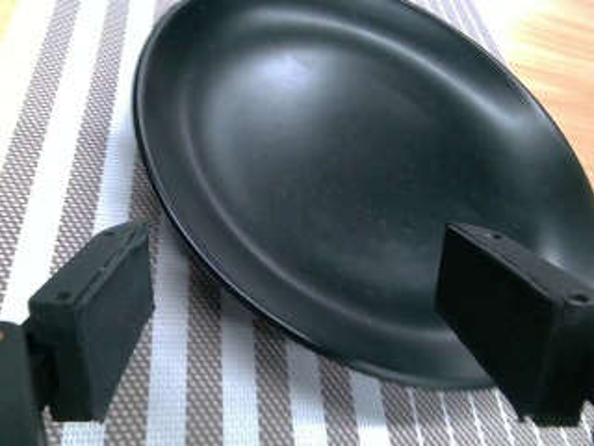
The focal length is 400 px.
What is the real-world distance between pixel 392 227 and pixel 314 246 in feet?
0.134

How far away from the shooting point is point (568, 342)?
7.1 cm

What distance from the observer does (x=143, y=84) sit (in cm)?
13.9

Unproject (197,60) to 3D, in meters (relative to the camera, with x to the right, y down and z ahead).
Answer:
(-0.043, -0.070, 0.170)

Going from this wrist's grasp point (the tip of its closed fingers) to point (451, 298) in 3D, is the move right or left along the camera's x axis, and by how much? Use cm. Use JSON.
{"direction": "right", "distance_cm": 3.7}

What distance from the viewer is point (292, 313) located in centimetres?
12.6

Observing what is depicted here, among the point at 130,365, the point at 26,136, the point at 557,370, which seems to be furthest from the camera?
the point at 26,136

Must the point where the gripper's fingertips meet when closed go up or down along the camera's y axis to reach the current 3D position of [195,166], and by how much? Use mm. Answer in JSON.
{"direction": "up", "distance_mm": 29}

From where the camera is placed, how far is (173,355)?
0.125 m

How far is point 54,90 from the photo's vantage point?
0.158 m

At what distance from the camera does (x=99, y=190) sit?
0.470 feet

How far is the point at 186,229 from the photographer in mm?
118

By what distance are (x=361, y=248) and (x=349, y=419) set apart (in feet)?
0.214

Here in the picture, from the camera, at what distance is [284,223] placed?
0.160 meters

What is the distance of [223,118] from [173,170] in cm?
4.6

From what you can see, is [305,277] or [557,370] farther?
[305,277]

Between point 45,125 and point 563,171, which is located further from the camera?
point 563,171

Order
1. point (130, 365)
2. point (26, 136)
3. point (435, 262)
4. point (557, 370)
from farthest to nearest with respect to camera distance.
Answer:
1. point (435, 262)
2. point (26, 136)
3. point (130, 365)
4. point (557, 370)

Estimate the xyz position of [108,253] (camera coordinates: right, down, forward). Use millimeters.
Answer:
(-37, 6, 76)

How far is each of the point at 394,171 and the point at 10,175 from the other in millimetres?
161

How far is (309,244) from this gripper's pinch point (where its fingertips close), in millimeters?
47

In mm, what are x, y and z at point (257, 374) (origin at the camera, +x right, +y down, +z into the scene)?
(-13, 50, 132)

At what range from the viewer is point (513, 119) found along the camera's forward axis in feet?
0.740

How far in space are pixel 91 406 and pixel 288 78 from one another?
6.63 inches

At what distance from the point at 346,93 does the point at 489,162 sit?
0.268 ft

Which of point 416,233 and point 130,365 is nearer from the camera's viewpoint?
point 130,365

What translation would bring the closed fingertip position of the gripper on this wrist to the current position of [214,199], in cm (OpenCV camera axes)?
(-3.0, -1.6, 3.4)
